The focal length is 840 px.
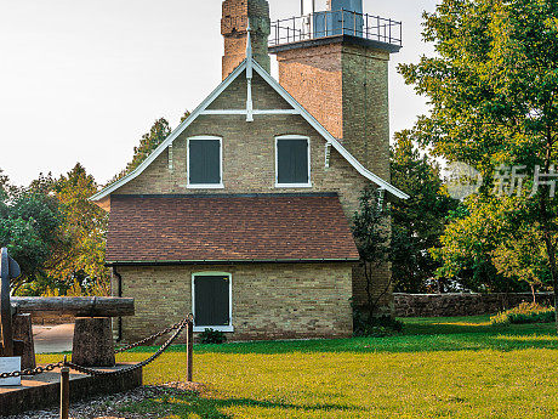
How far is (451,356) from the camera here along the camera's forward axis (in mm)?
19007

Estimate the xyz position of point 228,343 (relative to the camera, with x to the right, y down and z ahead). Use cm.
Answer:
(-148, 391, 2466)

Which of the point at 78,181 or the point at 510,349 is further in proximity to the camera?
the point at 78,181

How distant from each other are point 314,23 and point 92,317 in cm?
2170

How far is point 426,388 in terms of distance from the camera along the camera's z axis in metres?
14.3

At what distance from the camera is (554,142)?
24367 mm

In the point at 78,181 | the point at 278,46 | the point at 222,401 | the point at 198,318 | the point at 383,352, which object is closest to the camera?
the point at 222,401

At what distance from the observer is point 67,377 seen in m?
11.0

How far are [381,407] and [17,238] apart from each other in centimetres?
1734

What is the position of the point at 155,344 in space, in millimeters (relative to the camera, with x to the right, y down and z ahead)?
(-3657, 3992, 24831)

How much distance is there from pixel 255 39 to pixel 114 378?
18.7m

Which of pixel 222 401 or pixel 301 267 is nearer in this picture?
pixel 222 401

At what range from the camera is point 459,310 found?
40.4 metres

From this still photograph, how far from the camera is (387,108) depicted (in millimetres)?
33466

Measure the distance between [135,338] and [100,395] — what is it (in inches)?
464

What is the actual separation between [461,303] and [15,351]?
30278 millimetres

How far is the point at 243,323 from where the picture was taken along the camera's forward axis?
25305 mm

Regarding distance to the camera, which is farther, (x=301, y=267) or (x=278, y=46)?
(x=278, y=46)

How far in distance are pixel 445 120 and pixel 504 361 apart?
30.5 feet

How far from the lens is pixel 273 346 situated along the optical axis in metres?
22.7

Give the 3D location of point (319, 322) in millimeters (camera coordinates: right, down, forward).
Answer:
(1209, 3384, 25421)

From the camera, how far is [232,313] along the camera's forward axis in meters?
25.3

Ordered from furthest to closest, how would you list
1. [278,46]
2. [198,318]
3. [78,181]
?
[78,181], [278,46], [198,318]
